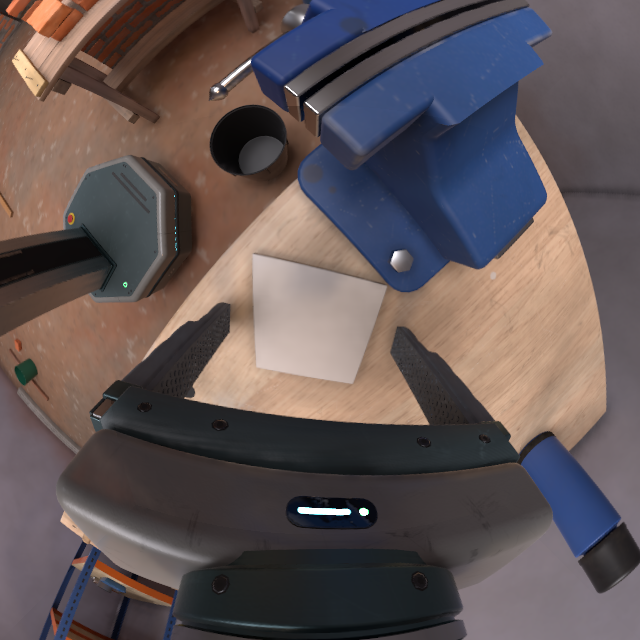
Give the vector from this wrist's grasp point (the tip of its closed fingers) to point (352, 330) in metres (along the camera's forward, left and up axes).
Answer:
(0.007, -0.031, -0.001)

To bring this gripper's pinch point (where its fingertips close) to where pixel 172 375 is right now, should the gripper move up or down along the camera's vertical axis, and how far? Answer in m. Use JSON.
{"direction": "down", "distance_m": 0.017}

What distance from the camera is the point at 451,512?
46mm

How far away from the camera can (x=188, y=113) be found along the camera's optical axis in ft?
2.713

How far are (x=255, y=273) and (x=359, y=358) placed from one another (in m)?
0.108

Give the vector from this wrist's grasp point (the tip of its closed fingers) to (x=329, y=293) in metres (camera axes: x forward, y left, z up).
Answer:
(-0.003, -0.012, 0.027)

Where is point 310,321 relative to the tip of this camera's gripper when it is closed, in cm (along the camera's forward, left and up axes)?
(0.4, 0.2, 0.6)

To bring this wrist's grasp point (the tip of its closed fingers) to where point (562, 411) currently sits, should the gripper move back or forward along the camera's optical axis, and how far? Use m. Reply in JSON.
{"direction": "forward", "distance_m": 0.071}

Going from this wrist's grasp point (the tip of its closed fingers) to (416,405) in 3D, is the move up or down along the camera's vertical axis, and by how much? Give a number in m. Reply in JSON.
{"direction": "down", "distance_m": 0.079}

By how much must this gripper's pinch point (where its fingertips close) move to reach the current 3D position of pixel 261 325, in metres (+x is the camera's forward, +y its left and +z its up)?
(0.004, 0.041, 0.003)

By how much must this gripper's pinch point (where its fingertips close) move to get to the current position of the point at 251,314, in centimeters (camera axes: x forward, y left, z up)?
(0.9, 5.0, 1.2)

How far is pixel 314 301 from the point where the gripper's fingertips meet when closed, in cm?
2.1

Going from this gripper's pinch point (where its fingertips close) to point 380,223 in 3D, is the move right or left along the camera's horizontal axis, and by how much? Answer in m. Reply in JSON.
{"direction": "right", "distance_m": 0.048}

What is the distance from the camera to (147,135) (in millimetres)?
842

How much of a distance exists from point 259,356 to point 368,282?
4.19 inches

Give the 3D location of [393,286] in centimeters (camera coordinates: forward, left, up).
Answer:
(19.8, -5.5, 2.5)

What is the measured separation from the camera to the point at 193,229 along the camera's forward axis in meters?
1.007

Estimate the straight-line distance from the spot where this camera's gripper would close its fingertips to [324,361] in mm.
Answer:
33

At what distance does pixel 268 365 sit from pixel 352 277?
10.0 cm

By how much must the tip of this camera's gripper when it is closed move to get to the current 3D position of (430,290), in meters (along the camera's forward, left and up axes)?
(0.006, -0.097, 0.032)
